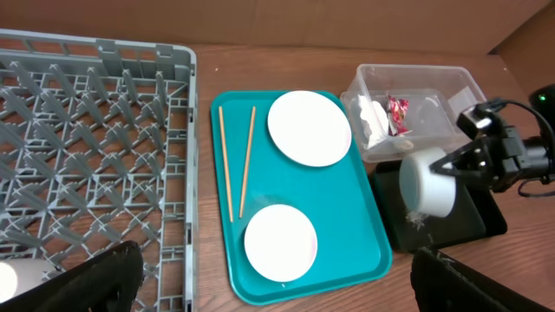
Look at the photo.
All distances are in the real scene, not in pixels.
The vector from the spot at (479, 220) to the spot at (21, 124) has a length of 902 millimeters.
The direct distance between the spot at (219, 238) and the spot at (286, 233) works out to 114 millimeters.
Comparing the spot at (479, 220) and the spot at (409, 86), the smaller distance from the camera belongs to the spot at (479, 220).
